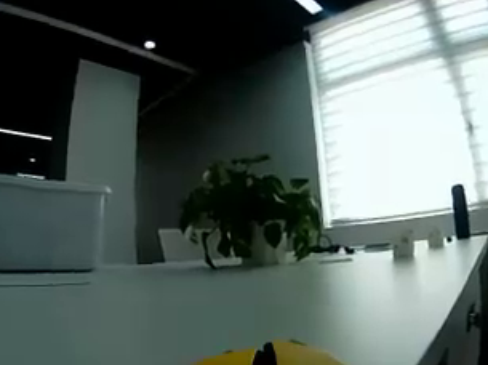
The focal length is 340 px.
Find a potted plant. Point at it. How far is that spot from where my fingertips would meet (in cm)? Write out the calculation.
Where the fingertips would meet: pixel (257, 303), depth: about 12.4 cm
Potted plant: pixel (252, 213), depth: about 90.9 cm
Forward = object depth - fingertip depth = 90.9 - 12.4 = 78.5 cm
Right of the fingertips: about -3.1 cm
Down from the fingertips: about 5.6 cm
Total distance = sqrt(forward^2 + right^2 + down^2) = sqrt(78.5^2 + (-3.1)^2 + 5.6^2) = 78.8 cm
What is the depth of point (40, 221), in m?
0.721
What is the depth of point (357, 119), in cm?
238.4
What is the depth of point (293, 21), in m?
2.864
